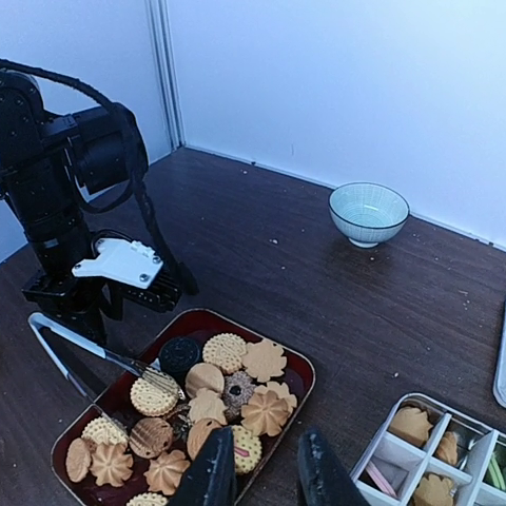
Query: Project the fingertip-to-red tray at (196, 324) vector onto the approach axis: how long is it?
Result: 26.2 centimeters
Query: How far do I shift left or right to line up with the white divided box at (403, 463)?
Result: 11.3 centimeters to the right
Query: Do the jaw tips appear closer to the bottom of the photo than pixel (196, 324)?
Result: Yes
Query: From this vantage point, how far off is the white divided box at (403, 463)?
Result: 23.6 centimeters
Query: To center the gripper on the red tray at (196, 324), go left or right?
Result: Left
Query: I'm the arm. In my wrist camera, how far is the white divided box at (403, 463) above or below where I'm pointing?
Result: 16.4 centimeters down
